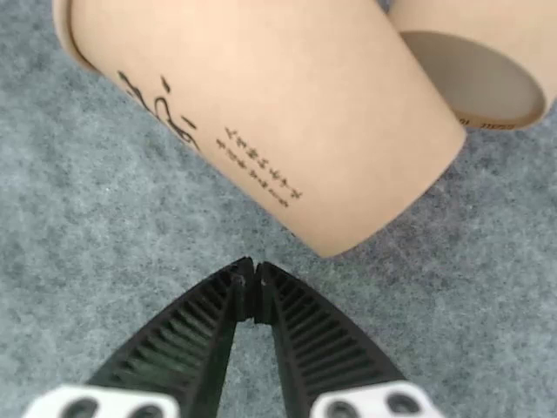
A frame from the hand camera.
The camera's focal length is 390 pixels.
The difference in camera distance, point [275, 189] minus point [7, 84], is -4.7 centimetres.
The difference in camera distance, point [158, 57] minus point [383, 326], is -5.5 centimetres.
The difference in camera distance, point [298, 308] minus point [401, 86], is 2.2 centimetres.
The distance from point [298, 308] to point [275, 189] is 3.6 centimetres.
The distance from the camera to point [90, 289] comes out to 13.1 centimetres.
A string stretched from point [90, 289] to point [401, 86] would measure 11.4 centimetres.
